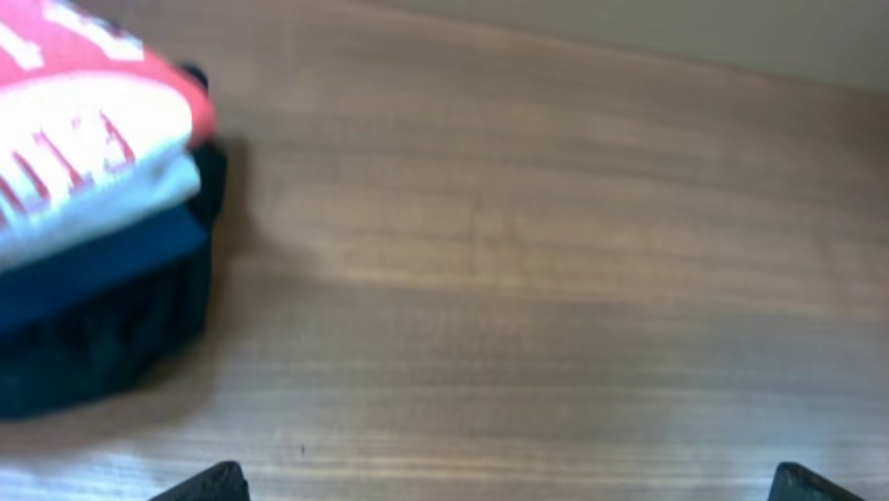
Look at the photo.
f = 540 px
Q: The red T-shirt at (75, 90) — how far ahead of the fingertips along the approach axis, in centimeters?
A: 20 cm
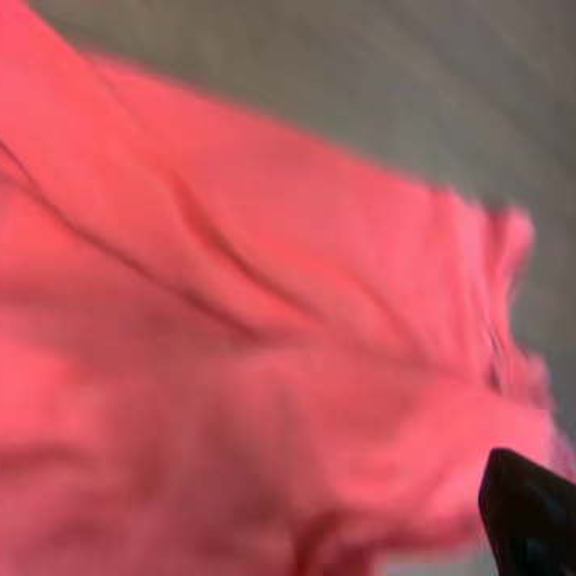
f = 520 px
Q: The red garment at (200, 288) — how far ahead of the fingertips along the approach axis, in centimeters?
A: 15 cm
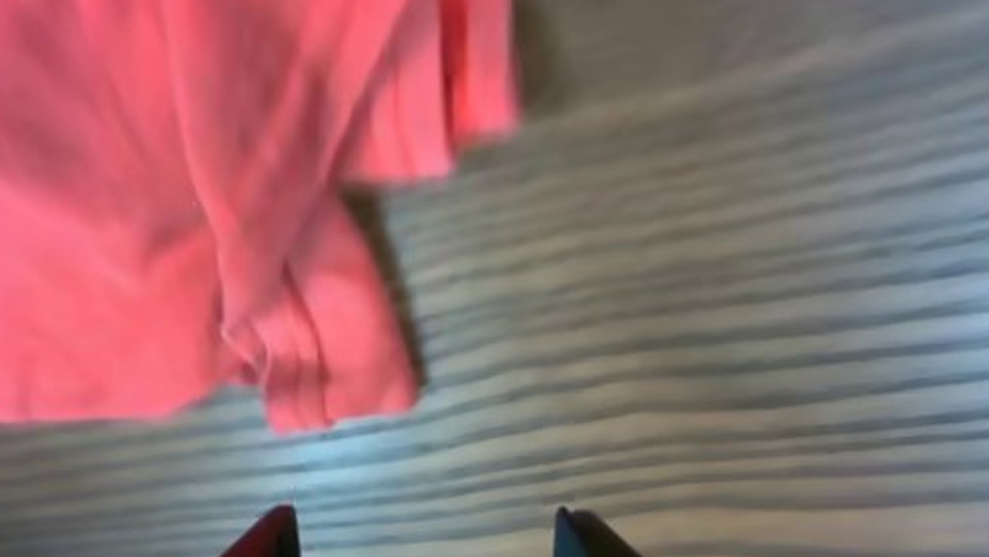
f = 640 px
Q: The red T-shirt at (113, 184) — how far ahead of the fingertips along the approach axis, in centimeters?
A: 7 cm
